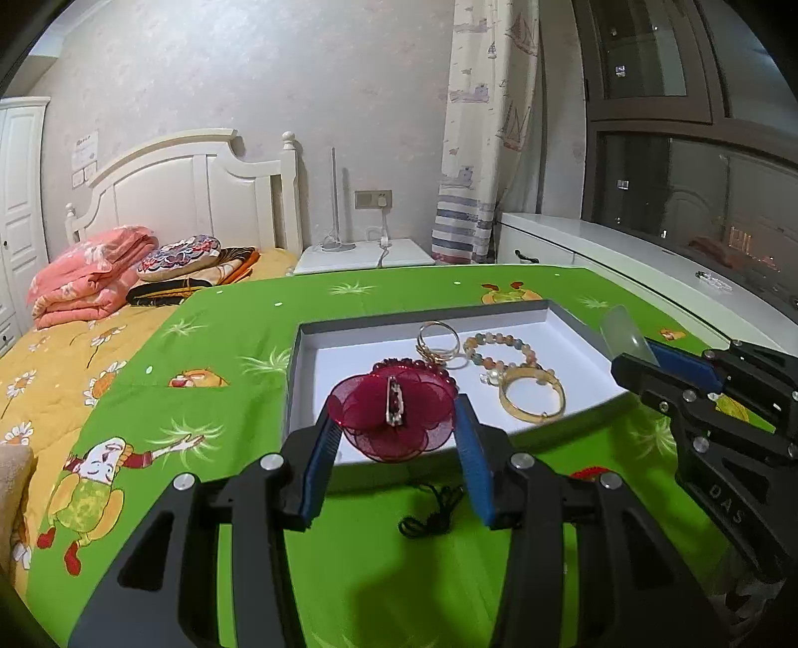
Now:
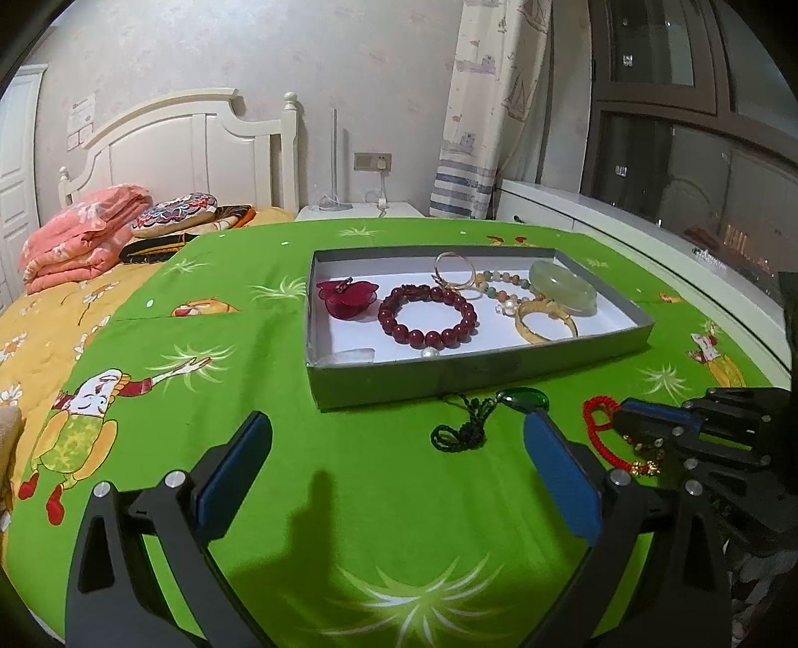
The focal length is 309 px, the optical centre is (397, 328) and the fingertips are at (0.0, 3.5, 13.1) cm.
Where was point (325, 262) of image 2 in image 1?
[311, 335]
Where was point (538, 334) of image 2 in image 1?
[519, 409]
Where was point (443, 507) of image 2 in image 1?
[404, 589]
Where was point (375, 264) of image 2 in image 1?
[361, 334]
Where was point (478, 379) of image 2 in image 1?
[450, 464]
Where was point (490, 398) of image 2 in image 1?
[461, 484]
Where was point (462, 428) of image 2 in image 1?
[429, 519]
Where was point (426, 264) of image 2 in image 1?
[412, 330]
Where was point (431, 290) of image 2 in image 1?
[413, 364]
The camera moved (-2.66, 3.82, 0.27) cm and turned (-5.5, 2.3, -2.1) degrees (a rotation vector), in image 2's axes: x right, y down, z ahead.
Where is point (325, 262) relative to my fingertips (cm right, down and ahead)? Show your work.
Same point in image 1: (311, 335)
Lens distortion: small
Corrected for the turn = (311, 335) rotated by (5.5, -2.3, 2.1) degrees = (298, 302)
Disparity in y = 302 - 262 = 40 px
Pixels from centre = 302 - 328 = -26 px
Depth = (focal length * move down - pixels from centre * move ahead) / disparity = (309 * 3.82 - (-26) * 0.27) / 40 = (1180.38 - (-7.02)) / 40 = 1187.4 / 40 = 29.7 cm
Right of the camera ~ -7.2 cm
Down from the camera ~ -6.5 cm
Offset = (right, down, depth) - fingertips = (-7.2, -6.5, 29.7) - (0.0, 3.5, 13.1) = (-7.2, -10.0, 16.6) cm
Would the fingertips close on that exact spot? no
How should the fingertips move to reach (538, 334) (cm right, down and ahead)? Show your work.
Same point in image 1: (519, 409)
Lens distortion: too large to triangulate
Depth by eye ~ 22.0 cm
Right of the camera ~ 10.8 cm
Down from the camera ~ 0.5 cm
Offset = (right, down, depth) - fingertips = (10.8, 0.5, 22.0) - (0.0, 3.5, 13.1) = (10.8, -3.0, 8.9) cm
Would the fingertips close on that exact spot? no
